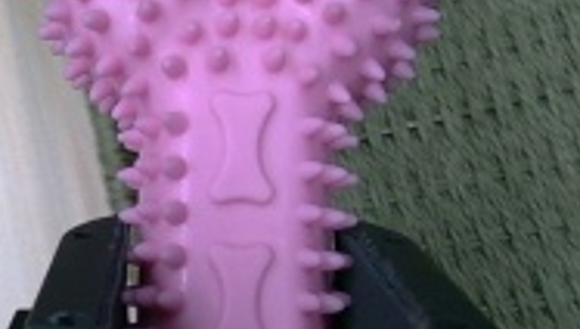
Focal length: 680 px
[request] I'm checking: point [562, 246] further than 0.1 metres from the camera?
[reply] Yep.
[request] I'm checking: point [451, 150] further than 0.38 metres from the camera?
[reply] Nope.
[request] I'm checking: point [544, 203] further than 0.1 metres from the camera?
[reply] Yep.
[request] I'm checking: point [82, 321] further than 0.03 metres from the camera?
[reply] Yep.
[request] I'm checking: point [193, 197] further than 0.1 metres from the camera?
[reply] Nope.
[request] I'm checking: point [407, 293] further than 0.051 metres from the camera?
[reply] Yep.
